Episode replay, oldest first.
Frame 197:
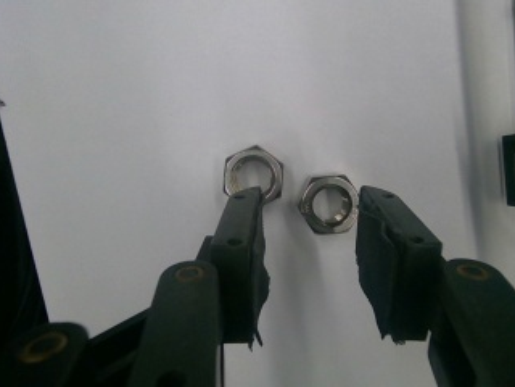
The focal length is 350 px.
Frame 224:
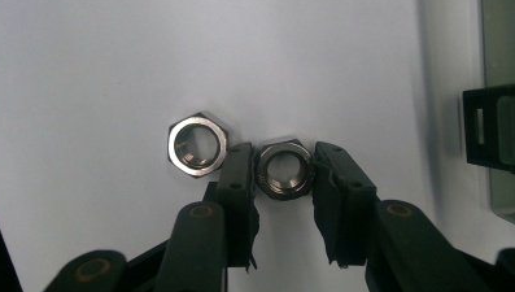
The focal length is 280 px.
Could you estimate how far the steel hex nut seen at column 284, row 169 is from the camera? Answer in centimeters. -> Roughly 10.2 centimetres.
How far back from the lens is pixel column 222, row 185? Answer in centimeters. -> 6.8 centimetres.
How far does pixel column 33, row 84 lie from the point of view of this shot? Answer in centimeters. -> 10.4 centimetres or so.
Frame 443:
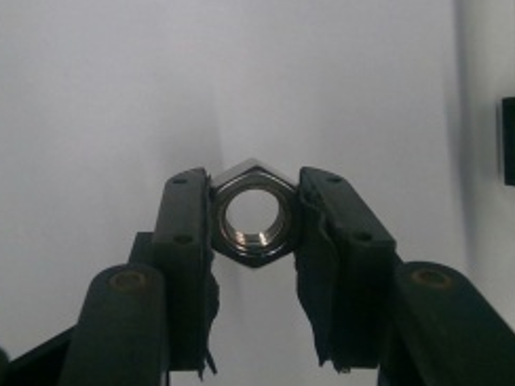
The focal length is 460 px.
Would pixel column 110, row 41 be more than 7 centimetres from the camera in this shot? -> Yep
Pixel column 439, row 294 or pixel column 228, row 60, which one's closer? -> Closer: pixel column 439, row 294
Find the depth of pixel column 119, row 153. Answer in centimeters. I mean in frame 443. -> It's 13.4 centimetres away.
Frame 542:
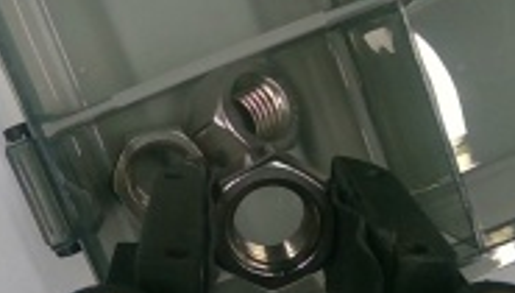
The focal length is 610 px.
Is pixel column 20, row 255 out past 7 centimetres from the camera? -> Yep
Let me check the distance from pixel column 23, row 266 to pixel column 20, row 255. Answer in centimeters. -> The distance is about 0.3 centimetres.
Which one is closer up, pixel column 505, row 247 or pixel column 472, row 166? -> Pixel column 505, row 247 is nearer.
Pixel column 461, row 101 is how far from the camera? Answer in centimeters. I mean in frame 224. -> 10.4 centimetres.
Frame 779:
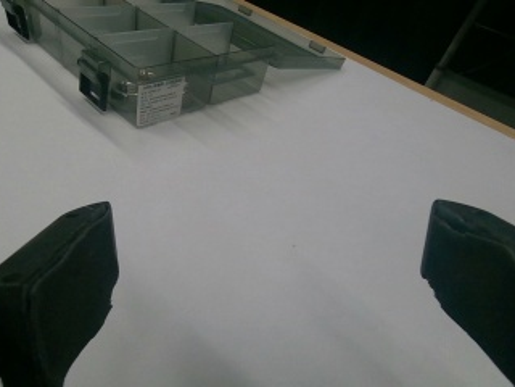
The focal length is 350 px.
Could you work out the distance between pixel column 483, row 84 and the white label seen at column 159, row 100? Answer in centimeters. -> Roughly 163.1 centimetres in a straight line.
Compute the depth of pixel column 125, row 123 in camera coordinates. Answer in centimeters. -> It's about 22.4 centimetres away.
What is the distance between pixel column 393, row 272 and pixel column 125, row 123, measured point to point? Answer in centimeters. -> About 18.4 centimetres.
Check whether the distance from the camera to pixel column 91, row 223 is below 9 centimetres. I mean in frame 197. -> Nope
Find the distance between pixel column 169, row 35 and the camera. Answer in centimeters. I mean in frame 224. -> About 10.1 centimetres.
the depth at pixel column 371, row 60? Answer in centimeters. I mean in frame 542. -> Pixel column 371, row 60 sits about 14.0 centimetres away.
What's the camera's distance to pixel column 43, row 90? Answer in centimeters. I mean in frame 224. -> 10.4 centimetres or so.
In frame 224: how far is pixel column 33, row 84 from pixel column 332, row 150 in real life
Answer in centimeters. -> Looks like 11.0 centimetres.
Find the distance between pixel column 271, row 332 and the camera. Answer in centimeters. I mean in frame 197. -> About 14.0 centimetres.
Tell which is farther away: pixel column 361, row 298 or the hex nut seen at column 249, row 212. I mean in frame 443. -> The hex nut seen at column 249, row 212, I'd say.
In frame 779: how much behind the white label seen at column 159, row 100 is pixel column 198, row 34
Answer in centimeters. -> Looks like 5.4 centimetres.
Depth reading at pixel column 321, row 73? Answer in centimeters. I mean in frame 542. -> Approximately 14.3 centimetres.
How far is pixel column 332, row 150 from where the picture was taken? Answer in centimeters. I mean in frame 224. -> Somewhere near 8.5 centimetres.
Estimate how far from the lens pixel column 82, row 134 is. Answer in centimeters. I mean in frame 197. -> It's about 13.5 centimetres away.
